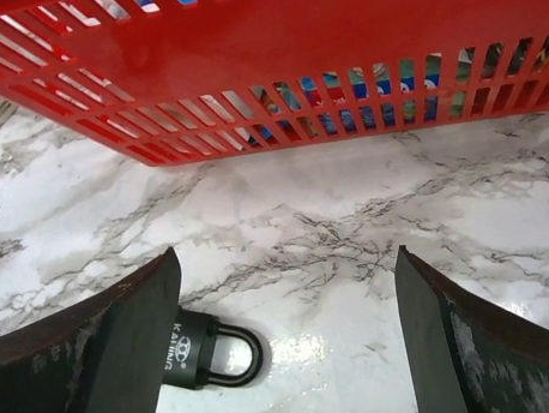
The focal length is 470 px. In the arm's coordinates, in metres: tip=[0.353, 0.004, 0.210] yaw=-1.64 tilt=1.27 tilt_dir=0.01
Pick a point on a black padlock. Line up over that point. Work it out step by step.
Black padlock: at (197, 331)
Going straight down, the gripper lands at: (369, 336)
Error right in the image ≈ -0.117 m
Error up in the image ≈ 0.005 m
Image right, in the arm's axes = (cos(yaw), sin(yaw)) = (cos(-1.64), sin(-1.64)) = (-0.069, -0.998)
Image up, in the arm's axes = (-sin(yaw), cos(yaw)) = (0.998, -0.069)
Move = error right × image right + error up × image up = -0.117 × (-0.069, -0.998) + 0.005 × (0.998, -0.069) = (0.013, 0.116) m
Target = tip + move = (0.353, 0.004) + (0.013, 0.116) = (0.366, 0.120) m
Length of the move = √(0.013² + 0.116²) = 0.117 m
Lined up already (within 0.02 m)? 0.117 ≥ 0.02, so no
